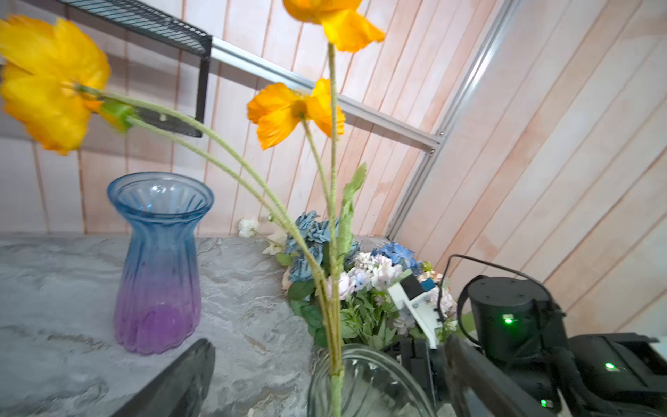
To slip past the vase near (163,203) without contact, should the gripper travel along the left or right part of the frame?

right

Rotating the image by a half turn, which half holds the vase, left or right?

right

